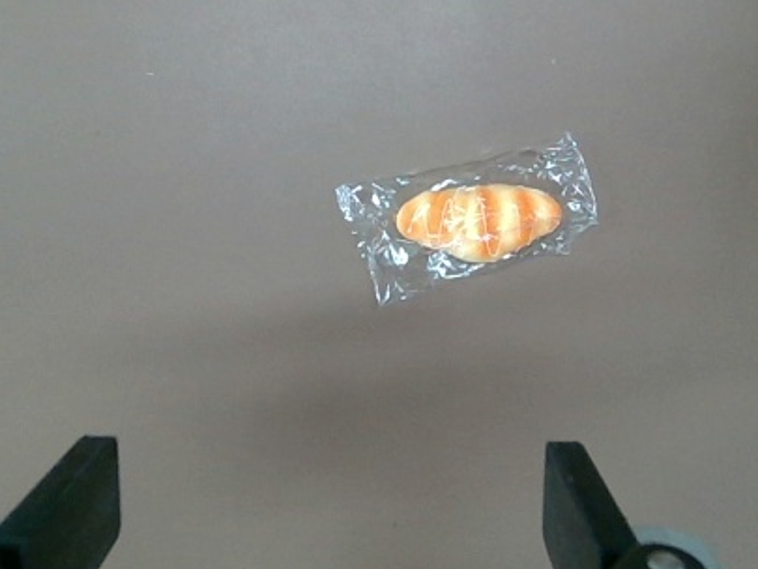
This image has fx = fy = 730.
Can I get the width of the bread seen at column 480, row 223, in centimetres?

6.2 cm

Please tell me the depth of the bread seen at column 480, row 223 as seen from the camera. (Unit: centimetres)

59.3 cm

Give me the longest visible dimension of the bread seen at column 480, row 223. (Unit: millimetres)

134 mm

